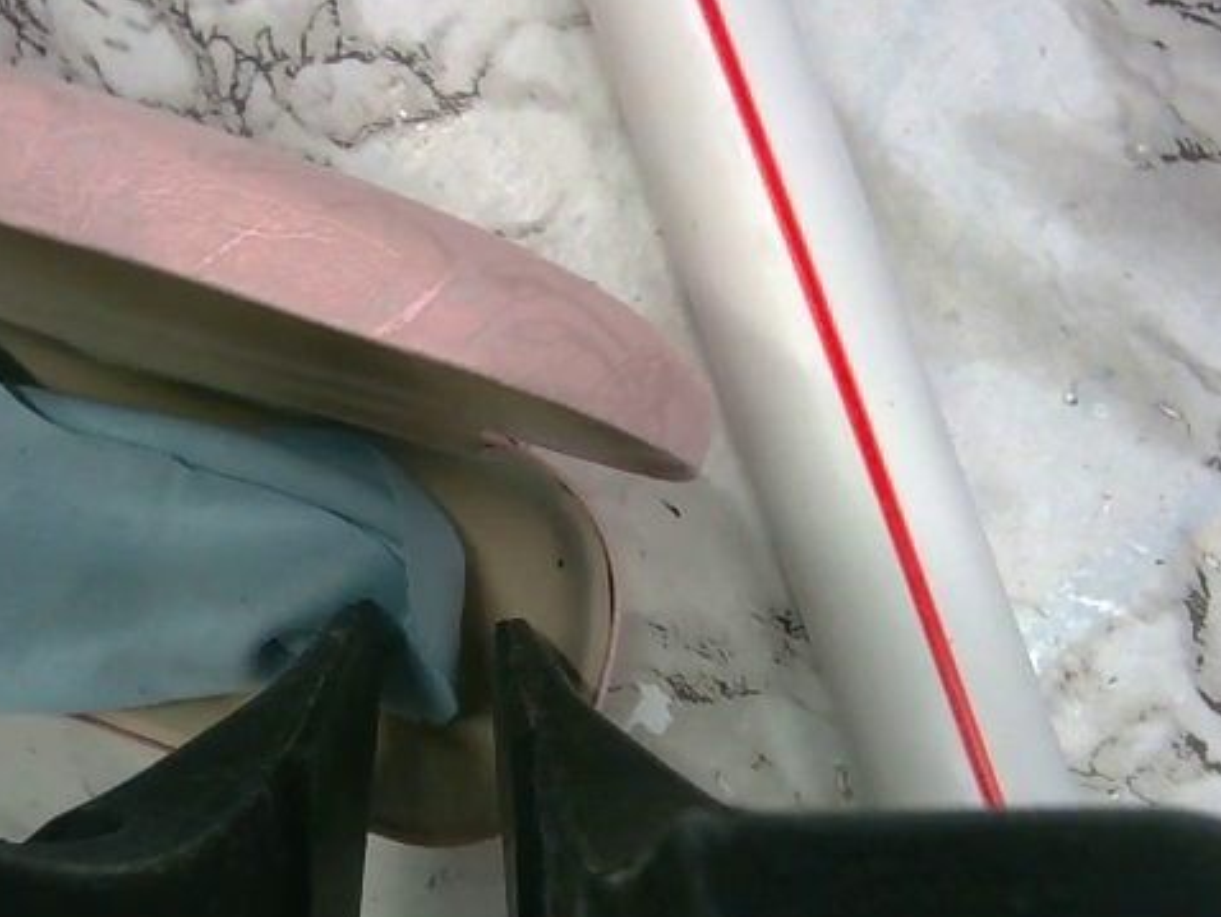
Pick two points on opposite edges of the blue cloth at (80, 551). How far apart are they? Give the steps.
Real size ≈ 4.9 cm
Opposite edges: (31, 708), (126, 409)
Size in pixels = √((126 - 31)² + (708 - 409)²) = 314 px
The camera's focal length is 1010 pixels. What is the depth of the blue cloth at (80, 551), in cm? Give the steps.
Distance = focal length · real size / size in pixels = 1010 · 4.9 / 314 = 15.8 cm
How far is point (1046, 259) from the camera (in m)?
0.144
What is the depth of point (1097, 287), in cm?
14.2
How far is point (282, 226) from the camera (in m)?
0.079
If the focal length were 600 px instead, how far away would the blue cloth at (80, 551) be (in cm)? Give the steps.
Distance = focal length · real size / size in pixels = 600 · 4.9 / 314 = 9.4 cm
